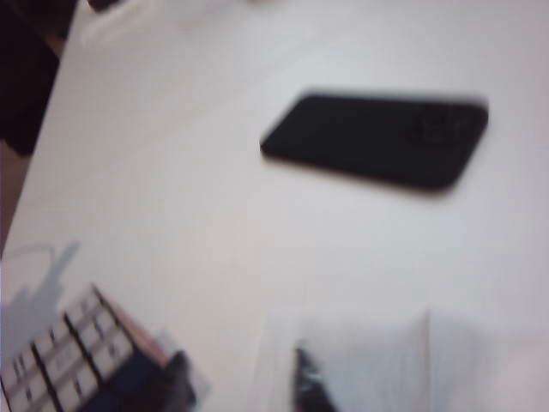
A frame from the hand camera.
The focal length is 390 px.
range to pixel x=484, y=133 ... 255 millimetres.
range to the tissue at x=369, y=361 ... 185 millimetres.
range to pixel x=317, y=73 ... 392 millimetres.
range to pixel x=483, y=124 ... 251 millimetres.
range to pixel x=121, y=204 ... 365 millimetres.
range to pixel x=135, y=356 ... 171 millimetres.
